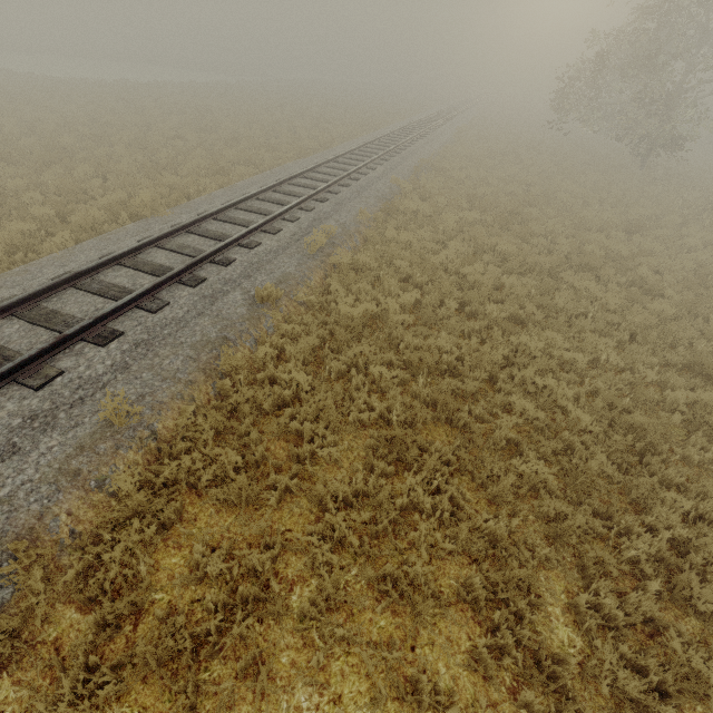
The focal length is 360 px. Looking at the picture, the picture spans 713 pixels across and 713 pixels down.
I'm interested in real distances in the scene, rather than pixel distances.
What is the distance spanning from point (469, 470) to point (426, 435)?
1003 millimetres

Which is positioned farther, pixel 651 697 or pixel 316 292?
pixel 316 292

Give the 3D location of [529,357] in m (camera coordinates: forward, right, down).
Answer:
(7.23, 3.51, 0.01)

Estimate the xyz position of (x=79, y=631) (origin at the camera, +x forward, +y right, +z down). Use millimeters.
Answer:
(3643, -2829, 2806)

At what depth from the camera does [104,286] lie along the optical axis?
23.0ft

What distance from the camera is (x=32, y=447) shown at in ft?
14.9

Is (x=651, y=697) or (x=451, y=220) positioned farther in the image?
(x=451, y=220)

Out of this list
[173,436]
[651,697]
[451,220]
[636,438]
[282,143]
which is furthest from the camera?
[282,143]

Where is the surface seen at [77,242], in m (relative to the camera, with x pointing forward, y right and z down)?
(9.38, -7.34, -3.00)

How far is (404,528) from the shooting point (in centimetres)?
460

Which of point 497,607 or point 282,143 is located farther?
point 282,143

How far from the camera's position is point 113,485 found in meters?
4.34

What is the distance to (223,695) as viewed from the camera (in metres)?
3.38

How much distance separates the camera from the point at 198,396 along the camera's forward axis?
18.6ft

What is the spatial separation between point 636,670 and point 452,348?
507 cm

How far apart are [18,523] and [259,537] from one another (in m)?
2.57

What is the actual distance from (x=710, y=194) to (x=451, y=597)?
85.1 feet

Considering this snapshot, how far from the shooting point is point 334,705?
11.1 feet

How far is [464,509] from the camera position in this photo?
4.98m

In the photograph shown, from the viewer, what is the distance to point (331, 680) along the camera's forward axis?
3533mm

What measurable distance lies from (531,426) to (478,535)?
8.22ft

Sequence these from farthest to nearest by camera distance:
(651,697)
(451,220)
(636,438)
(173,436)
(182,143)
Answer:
(182,143)
(451,220)
(636,438)
(173,436)
(651,697)
